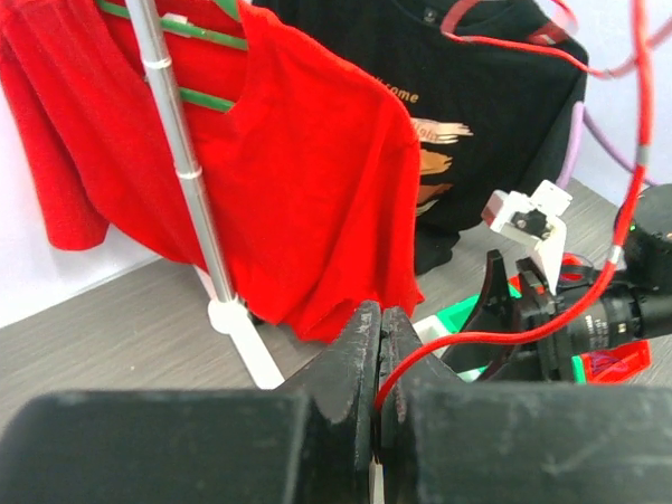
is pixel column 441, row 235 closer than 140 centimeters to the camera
yes
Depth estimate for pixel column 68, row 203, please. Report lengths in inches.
Pixel column 68, row 203 sits about 23.6 inches away.
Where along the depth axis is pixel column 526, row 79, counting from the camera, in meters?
I'd say 0.547 meters.
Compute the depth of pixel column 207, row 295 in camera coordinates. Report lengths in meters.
Around 0.715 meters.
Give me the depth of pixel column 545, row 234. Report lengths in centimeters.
Maybe 31.7 centimeters.
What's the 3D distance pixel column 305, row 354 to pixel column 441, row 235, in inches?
Estimated: 11.5 inches.
